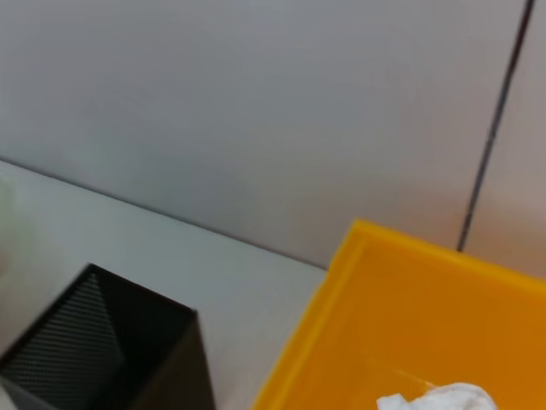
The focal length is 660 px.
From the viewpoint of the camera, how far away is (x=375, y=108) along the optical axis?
1.177 feet

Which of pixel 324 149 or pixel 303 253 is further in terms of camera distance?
pixel 303 253

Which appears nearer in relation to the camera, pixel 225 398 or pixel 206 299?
pixel 225 398

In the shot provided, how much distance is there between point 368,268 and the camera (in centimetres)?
35.8

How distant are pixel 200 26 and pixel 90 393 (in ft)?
0.733

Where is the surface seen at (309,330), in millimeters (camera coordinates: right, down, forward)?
(17, 59, 312)

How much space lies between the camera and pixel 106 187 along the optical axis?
0.529m

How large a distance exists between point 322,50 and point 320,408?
0.196 metres

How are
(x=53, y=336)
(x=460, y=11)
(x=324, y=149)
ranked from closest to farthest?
1. (x=460, y=11)
2. (x=53, y=336)
3. (x=324, y=149)

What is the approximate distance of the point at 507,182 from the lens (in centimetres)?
35.7

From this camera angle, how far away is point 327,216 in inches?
17.12

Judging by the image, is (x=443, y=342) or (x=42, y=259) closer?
(x=443, y=342)

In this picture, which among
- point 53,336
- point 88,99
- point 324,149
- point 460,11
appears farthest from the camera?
point 88,99

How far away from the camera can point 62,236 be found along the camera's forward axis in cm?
51.2

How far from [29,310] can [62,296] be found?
0.462 feet

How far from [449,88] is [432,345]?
0.500 ft

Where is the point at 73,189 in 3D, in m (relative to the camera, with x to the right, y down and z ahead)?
(-0.165, -0.013, 0.546)

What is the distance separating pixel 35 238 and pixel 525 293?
35.6 cm

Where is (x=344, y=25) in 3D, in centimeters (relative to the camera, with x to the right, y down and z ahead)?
(3.6, -9.0, 32.9)

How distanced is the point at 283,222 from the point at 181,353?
0.164 metres

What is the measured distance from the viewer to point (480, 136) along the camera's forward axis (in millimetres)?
345

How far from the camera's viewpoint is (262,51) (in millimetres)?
357

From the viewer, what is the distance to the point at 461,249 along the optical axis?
0.408 m
